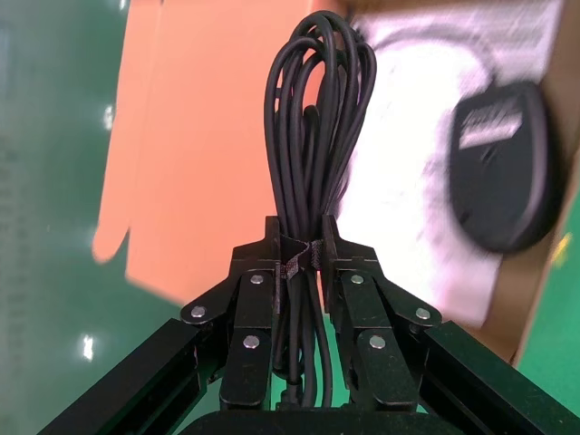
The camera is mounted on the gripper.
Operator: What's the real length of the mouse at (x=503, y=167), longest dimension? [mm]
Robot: It comes to about 103 mm.
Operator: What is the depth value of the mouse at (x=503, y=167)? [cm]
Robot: The camera is 22.5 cm from the mouse at (x=503, y=167).
